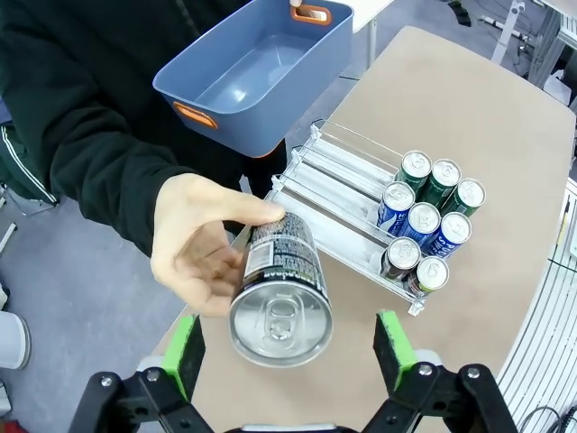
camera to the dispenser lanes seen at 334,172 distance pls
1) 0.475 m 2) 0.673 m
Answer: 2
How much farther from the viewer is point 144,271 than point 444,131?
1) 3.214 m 2) 0.958 m 3) 5.886 m 4) 1.755 m
Answer: 2
At what distance from the camera does the black beverage can seen at 280,292 appear?
1) 0.160 m 2) 0.041 m 3) 0.081 m 4) 0.317 m
Answer: 1
